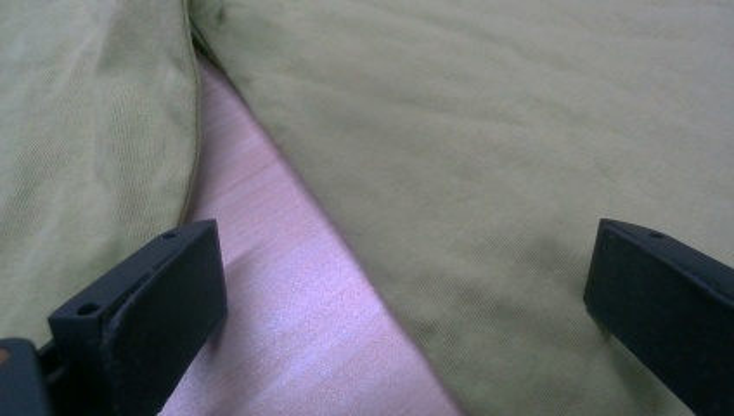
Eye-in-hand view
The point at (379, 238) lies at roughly 104 millimeters from the camera.
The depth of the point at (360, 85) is 129 millimeters.
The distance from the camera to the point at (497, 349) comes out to 91 millimeters.
